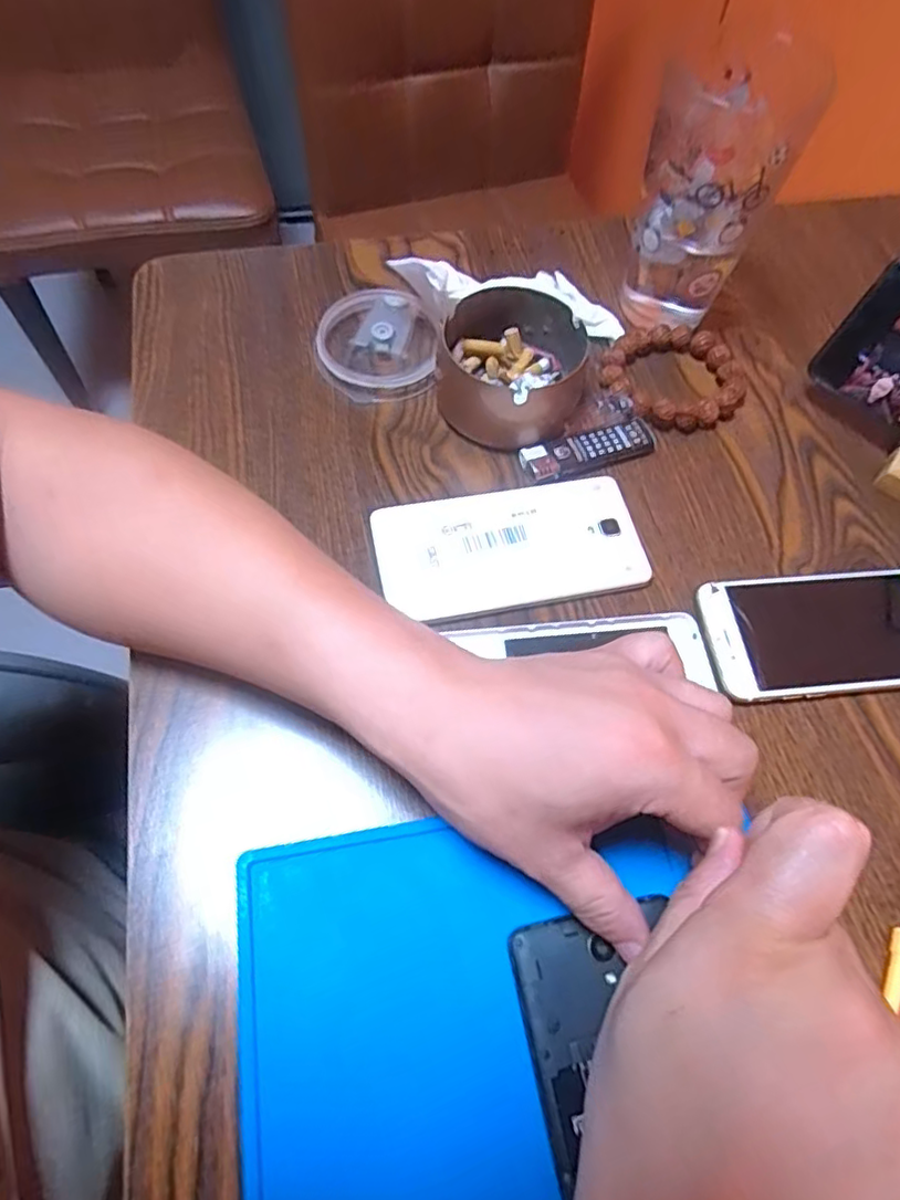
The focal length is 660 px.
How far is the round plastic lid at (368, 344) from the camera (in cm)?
41.9
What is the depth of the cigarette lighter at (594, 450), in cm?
39.4
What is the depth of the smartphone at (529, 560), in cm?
36.1
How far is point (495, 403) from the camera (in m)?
0.372
